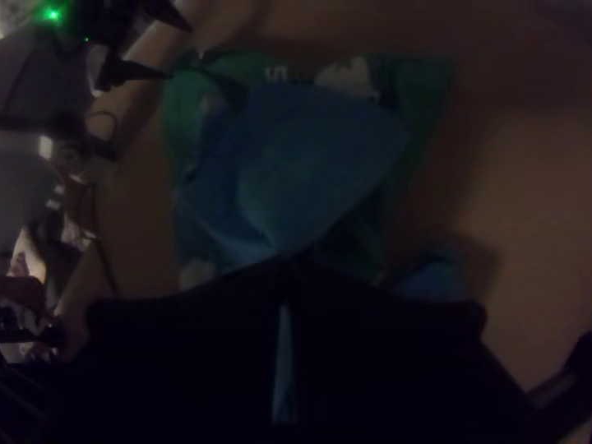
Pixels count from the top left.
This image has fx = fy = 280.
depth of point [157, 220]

Roughly 35.8 centimeters

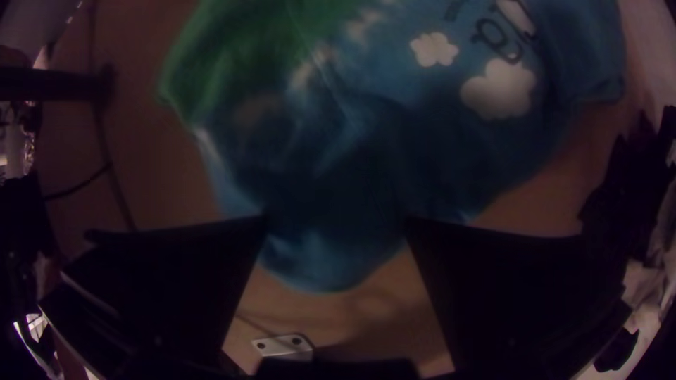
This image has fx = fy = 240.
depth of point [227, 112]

Roughly 13.6 centimeters

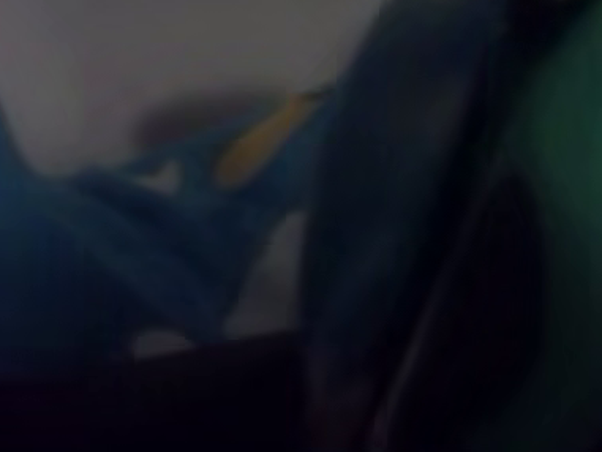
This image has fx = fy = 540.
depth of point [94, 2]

Roughly 39.0 centimeters

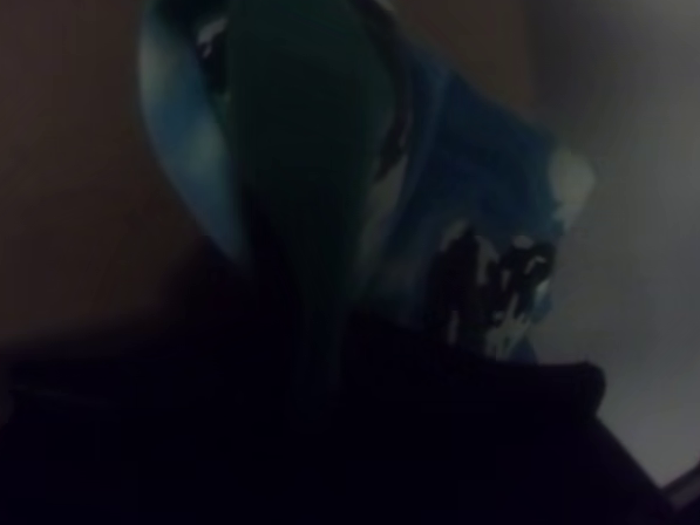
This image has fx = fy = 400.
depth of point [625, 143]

Roughly 41.7 centimeters

